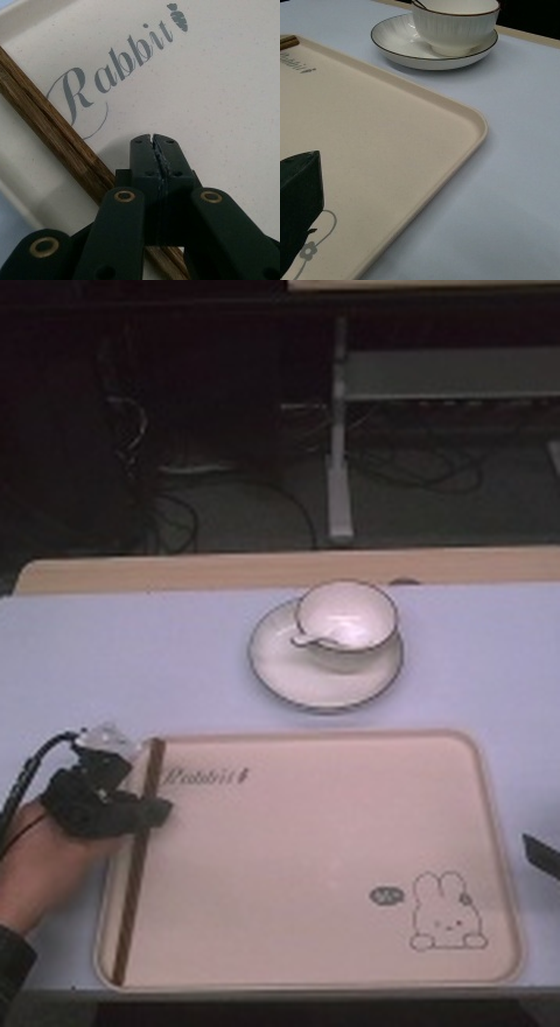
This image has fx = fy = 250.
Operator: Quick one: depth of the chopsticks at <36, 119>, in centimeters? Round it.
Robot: 11cm.
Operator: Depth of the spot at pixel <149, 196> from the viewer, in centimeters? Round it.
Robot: 8cm.
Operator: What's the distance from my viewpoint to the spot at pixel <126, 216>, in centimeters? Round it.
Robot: 6cm.
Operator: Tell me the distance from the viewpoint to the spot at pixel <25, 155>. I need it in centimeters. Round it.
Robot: 11cm.
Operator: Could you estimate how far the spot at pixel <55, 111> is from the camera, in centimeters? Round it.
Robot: 11cm.
